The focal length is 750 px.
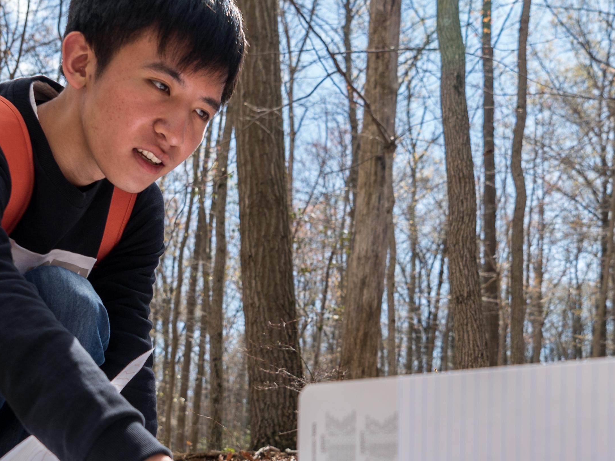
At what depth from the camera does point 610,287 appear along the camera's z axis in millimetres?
17234

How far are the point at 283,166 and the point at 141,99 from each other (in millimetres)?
3371

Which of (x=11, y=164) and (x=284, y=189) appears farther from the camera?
(x=284, y=189)

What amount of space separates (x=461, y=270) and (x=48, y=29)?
753cm

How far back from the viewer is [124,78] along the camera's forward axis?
5.41 feet

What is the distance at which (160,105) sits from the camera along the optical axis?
1.64m

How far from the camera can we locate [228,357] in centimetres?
2059

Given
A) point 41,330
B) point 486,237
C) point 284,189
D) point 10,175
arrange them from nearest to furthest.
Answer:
1. point 41,330
2. point 10,175
3. point 284,189
4. point 486,237

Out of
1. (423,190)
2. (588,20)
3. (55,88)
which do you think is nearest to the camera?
(55,88)

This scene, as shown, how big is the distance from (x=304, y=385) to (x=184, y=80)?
3.03 m

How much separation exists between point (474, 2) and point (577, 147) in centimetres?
399

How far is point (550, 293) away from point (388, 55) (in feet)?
56.3

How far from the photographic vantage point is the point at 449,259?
24.4 ft

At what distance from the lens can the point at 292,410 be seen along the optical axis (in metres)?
4.54

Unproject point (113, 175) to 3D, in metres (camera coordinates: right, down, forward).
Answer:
(-0.43, -0.12, 1.69)

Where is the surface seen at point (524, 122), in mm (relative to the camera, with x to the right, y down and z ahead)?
(3372, -1669, 11621)

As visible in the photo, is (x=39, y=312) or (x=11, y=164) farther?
(x=11, y=164)

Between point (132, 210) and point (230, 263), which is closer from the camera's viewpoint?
point (132, 210)

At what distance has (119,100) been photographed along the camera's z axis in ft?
5.37

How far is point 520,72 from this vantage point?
11.4 m

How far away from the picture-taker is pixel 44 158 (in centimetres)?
163

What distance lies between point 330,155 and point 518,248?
7093 millimetres

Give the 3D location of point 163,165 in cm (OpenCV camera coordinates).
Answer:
(-33, -15, 172)
